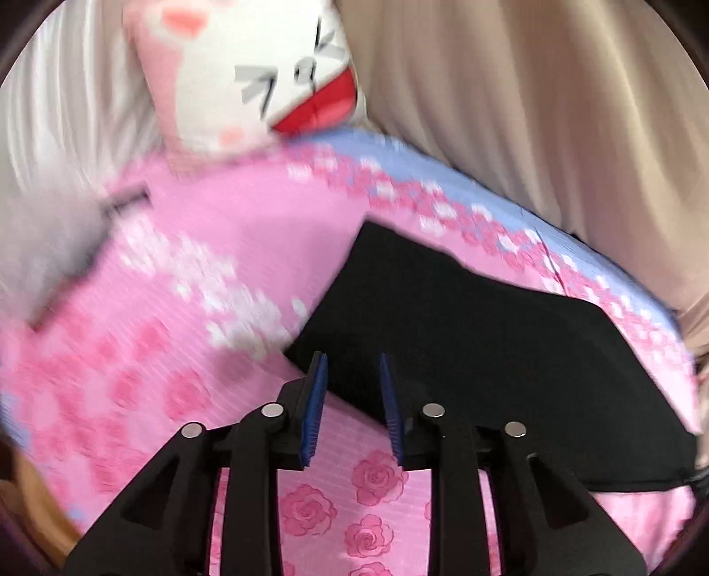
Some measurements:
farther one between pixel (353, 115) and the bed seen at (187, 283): Pixel (353, 115)
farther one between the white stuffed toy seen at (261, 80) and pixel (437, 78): Pixel (437, 78)
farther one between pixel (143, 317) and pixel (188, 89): Pixel (188, 89)
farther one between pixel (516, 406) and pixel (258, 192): Pixel (258, 192)
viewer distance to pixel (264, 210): 0.29 meters
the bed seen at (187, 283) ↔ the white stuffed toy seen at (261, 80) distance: 0.28 meters
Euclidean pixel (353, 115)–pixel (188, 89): 0.29 meters
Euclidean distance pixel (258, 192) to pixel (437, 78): 0.33 meters
